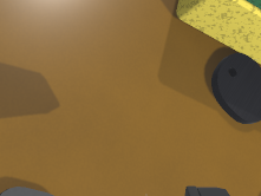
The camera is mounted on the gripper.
The camera depth at point (251, 25) is 14.2 cm.
Between point (251, 25) and point (174, 189), the distance is 6.5 cm.
Ranking point (196, 77) and point (71, 46) by depth, the farther comes out as point (196, 77).
The estimated depth of point (174, 189) from the camera is 12.8 cm.
